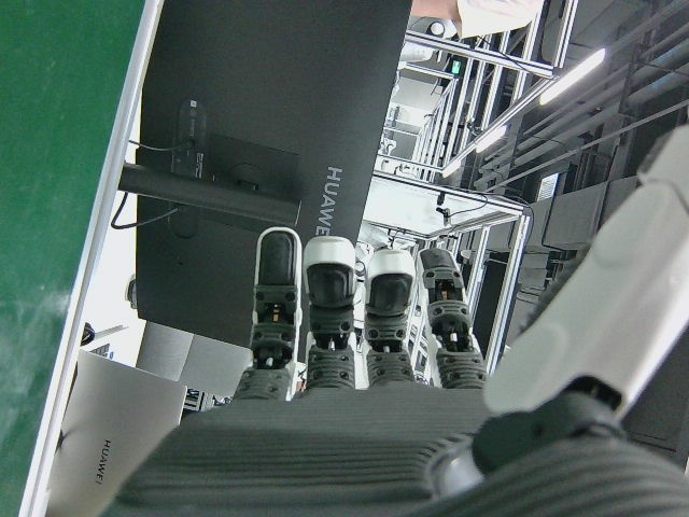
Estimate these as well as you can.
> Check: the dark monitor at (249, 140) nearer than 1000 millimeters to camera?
Yep.
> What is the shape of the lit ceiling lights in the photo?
The lit ceiling lights are long, straight and narrow.
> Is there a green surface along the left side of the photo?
Yes, there is.
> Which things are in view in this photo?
The photo shows a robotic hand, the back of a dark monitor, a green surface, cables, metal frames and ceiling lights.
